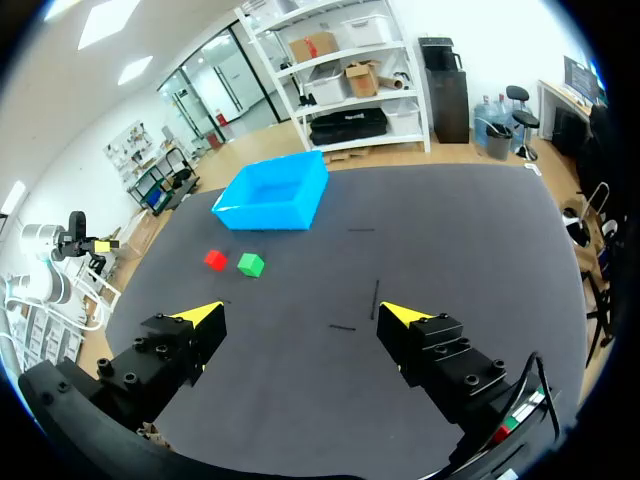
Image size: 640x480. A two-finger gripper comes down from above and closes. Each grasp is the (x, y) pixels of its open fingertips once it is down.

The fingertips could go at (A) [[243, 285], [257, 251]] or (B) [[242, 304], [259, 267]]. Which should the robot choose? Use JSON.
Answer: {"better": "A", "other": "finger_hits_object"}

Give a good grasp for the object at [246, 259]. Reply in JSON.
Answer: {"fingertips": [[237, 283], [271, 251]]}

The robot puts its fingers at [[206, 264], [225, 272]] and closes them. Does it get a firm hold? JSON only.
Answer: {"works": true}

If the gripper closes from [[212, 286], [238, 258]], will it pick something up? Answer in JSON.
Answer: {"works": false, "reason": "misses"}

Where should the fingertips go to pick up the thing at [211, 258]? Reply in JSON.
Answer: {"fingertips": [[205, 273], [229, 248]]}

